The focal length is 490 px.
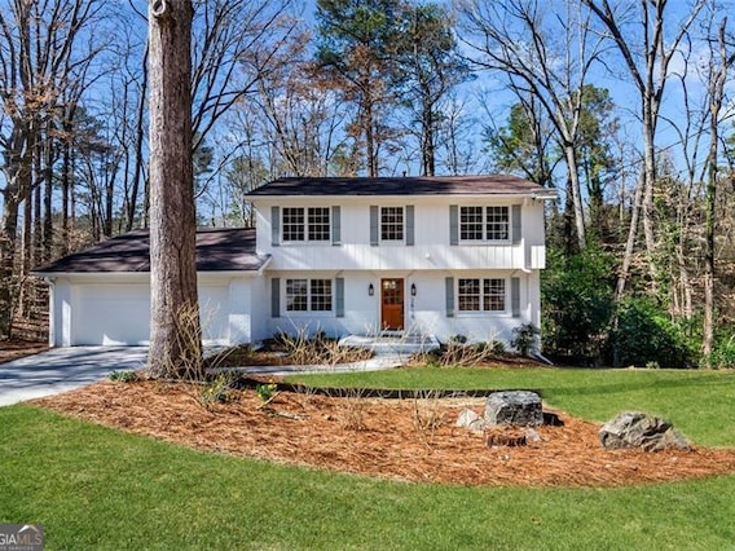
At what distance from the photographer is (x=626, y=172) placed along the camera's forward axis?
2349 cm

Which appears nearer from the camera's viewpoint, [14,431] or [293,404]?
[14,431]

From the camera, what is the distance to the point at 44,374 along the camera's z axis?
9.73 m

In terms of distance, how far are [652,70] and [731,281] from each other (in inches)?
330

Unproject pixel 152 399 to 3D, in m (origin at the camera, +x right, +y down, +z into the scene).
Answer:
(-2.73, 1.57, 6.30)

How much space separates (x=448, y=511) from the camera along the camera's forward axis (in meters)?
3.71

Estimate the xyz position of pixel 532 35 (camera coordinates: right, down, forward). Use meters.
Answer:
(6.91, -10.05, 20.50)

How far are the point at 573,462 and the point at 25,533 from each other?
4632mm

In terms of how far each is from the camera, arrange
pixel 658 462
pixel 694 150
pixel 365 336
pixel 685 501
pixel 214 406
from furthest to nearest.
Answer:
pixel 694 150 > pixel 365 336 > pixel 214 406 > pixel 658 462 > pixel 685 501

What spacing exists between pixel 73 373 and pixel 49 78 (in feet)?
36.0

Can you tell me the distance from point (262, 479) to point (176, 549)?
3.70ft

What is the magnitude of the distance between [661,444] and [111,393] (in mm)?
6655

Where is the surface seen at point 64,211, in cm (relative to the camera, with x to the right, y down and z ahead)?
(-1467, -310, 2412)

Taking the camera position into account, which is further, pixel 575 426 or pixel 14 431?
pixel 575 426

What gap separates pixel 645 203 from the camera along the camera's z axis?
55.0ft

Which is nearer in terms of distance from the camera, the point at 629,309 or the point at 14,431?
the point at 14,431

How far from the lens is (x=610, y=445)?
5.40m

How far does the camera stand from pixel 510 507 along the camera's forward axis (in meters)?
3.80

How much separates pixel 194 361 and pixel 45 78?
14118mm

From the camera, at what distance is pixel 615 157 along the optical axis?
2520cm

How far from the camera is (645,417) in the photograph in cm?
544

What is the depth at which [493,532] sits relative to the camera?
11.2 feet

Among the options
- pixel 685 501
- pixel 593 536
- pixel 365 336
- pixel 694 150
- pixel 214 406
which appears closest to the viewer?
pixel 593 536
